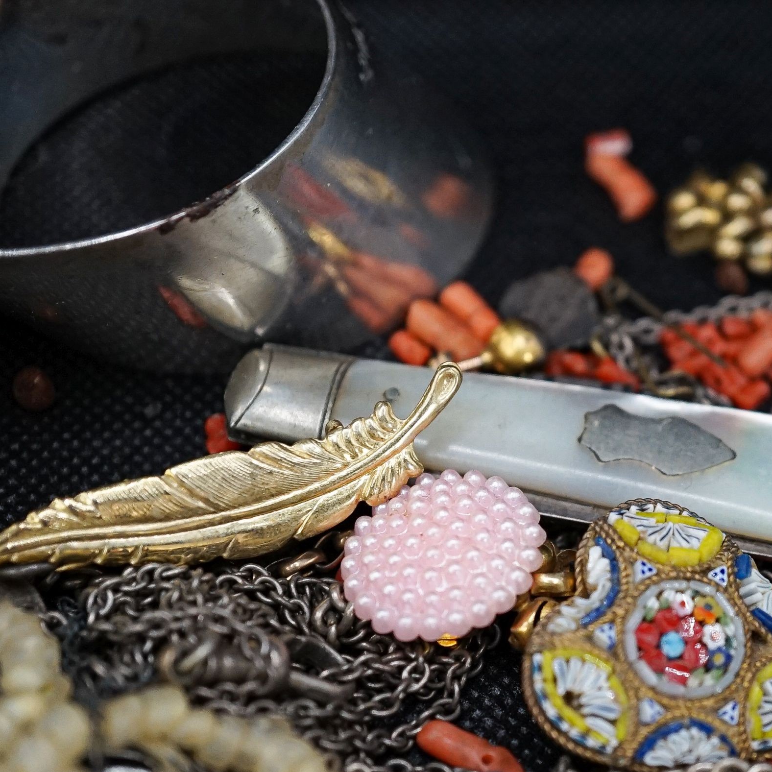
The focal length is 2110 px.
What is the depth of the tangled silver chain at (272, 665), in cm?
18.4
